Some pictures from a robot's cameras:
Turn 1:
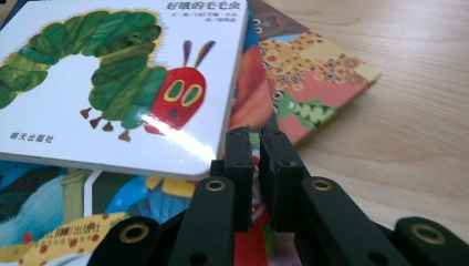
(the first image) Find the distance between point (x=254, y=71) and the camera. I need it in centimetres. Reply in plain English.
Looks like 14.2 centimetres.
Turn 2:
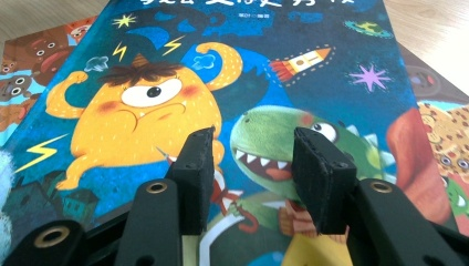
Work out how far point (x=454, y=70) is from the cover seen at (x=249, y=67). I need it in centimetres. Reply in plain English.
approx 15.4 centimetres
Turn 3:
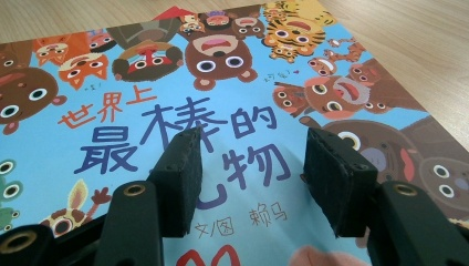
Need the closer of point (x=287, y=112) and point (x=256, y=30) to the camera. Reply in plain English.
The nearer one is point (x=287, y=112).
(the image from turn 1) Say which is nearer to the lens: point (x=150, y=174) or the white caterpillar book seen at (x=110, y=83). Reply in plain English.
Point (x=150, y=174) is the nearer one.
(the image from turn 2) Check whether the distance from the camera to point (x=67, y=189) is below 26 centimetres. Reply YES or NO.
YES
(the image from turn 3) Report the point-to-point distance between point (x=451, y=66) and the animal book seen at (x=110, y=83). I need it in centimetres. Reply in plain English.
About 24.6 centimetres apart.
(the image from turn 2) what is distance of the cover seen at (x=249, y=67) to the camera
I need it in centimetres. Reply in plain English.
I'd say 14.8 centimetres.
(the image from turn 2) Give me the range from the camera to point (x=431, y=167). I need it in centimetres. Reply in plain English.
10.8 centimetres or so.
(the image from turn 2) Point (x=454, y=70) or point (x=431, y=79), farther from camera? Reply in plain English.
My answer is point (x=454, y=70).
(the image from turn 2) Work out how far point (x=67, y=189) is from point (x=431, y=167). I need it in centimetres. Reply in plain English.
Estimated: 16.9 centimetres.
